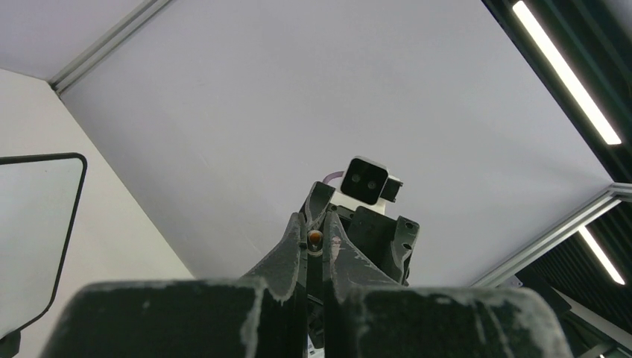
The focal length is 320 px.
The 3D distance between point <449, 260> and point <606, 271> comes to 2980 millimetres.
Looking through the camera, point <449, 260> is about 785 millimetres away.
The z-distance from the camera to point <610, 319> is 3089 millimetres.
From the camera's viewpoint, the farther of point <202, 142> and point <7, 145> is point <202, 142>.
Point <141, 159> is at a depth of 808 millimetres.
Checking point <606, 271> against point <18, 290>, the farther from the camera turns out to be point <606, 271>.
